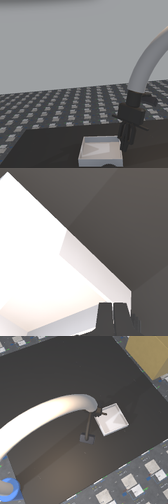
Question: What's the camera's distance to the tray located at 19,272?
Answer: Approximately 20.9 centimeters

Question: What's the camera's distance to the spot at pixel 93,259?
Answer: Approximately 18.4 centimeters

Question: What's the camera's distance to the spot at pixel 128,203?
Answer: Approximately 15.4 centimeters

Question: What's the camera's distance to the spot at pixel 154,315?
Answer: Approximately 22.5 centimeters

